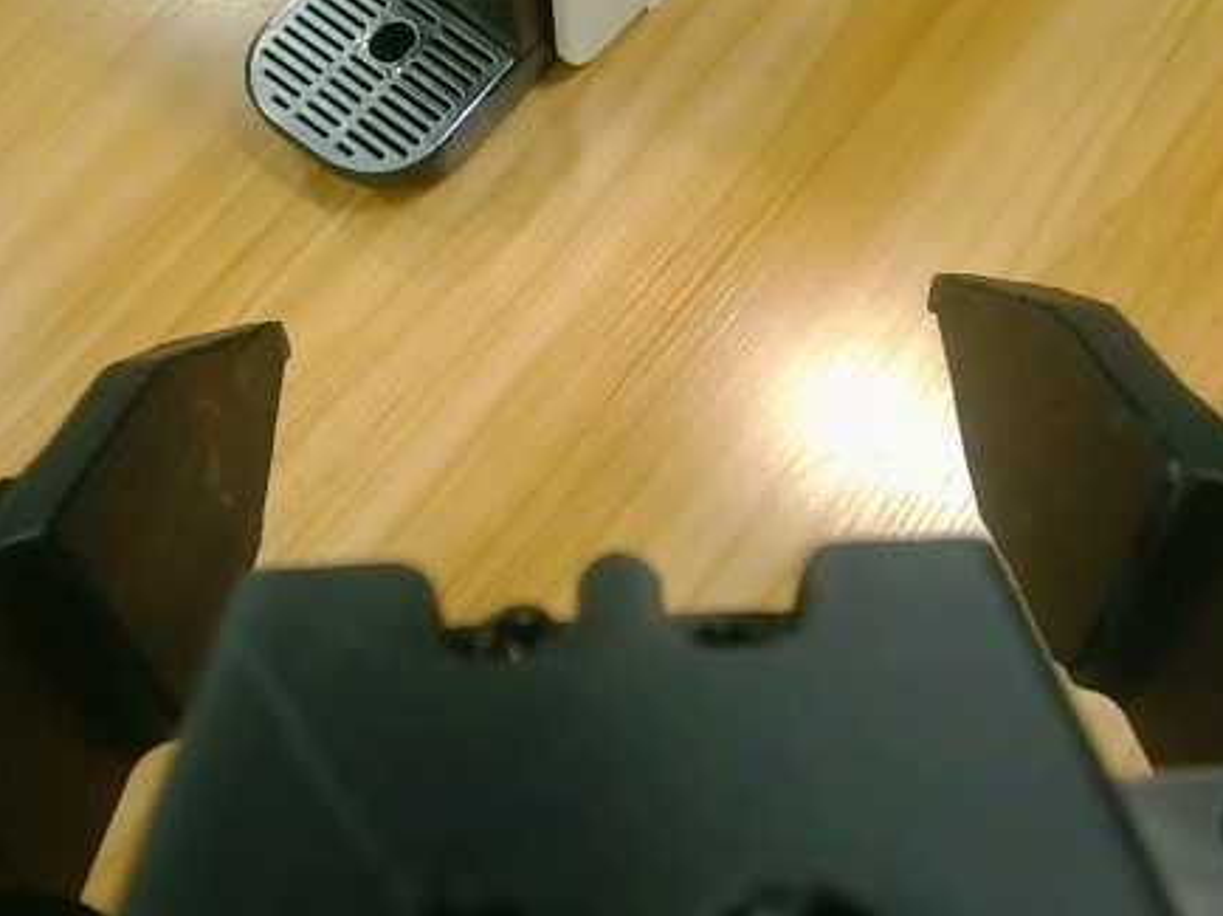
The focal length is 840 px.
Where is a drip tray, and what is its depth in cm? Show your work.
Location: (370, 77)
Edges: (281, 12), (454, 133)
Size in the image = √((454 − 281)² + (133 − 12)²) = 211 px
Actual size ≈ 8.1 cm
Distance from the camera = focal length × actual size / size in the image = 840 × 8.1 / 211 = 32.2 cm
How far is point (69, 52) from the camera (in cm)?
33.6
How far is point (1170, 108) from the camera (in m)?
0.33
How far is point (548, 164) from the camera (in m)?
0.33
